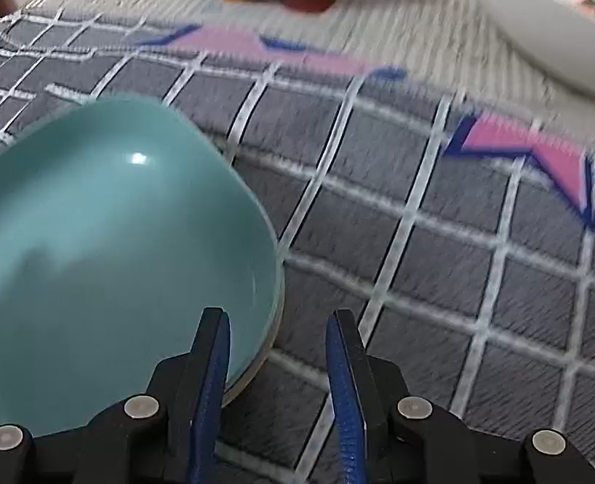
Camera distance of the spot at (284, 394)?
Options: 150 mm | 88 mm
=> 150 mm
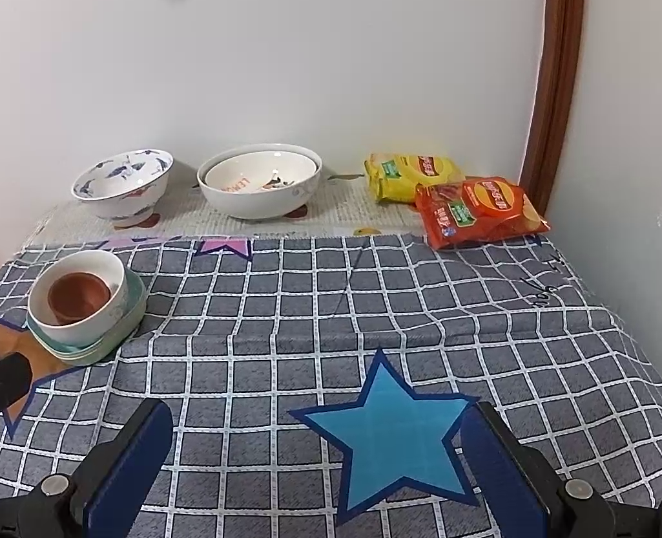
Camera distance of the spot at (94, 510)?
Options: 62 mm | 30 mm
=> 62 mm
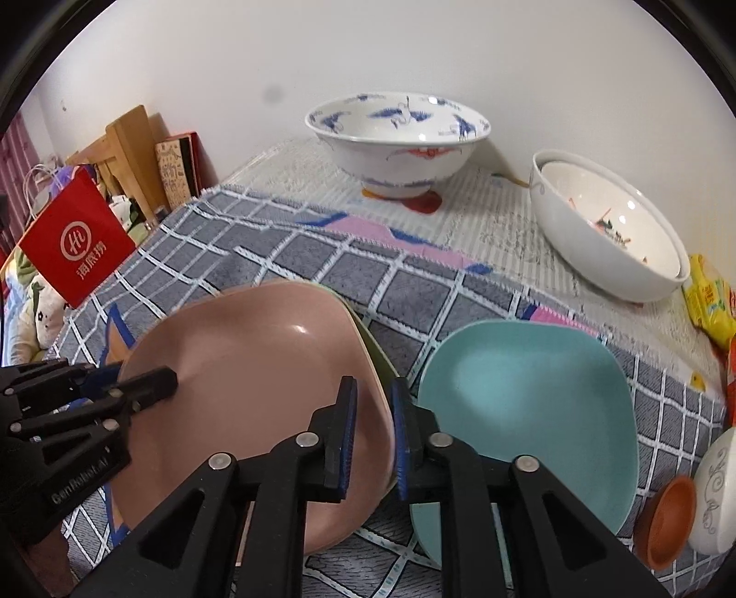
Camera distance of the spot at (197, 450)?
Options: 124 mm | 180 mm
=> 124 mm
